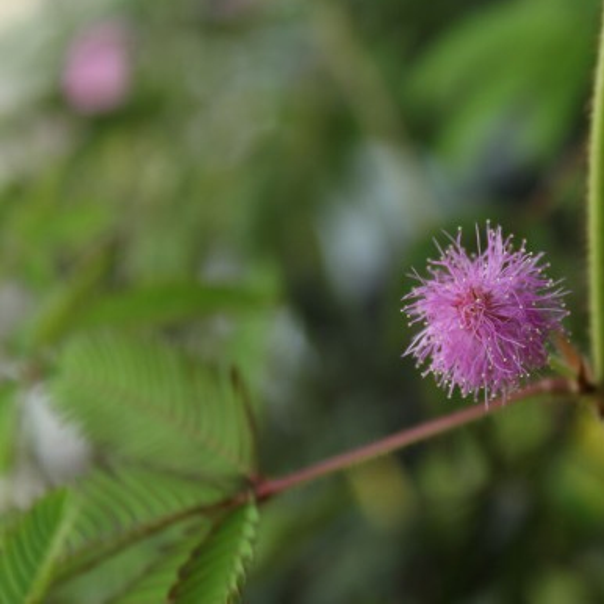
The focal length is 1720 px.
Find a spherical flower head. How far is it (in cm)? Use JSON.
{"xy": [484, 315], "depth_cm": 17.6}
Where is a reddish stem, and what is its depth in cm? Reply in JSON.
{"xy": [410, 437], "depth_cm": 18.4}
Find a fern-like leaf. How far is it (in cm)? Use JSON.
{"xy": [155, 406], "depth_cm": 20.8}
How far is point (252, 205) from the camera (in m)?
0.40
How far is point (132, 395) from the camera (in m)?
0.21
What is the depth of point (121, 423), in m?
0.21
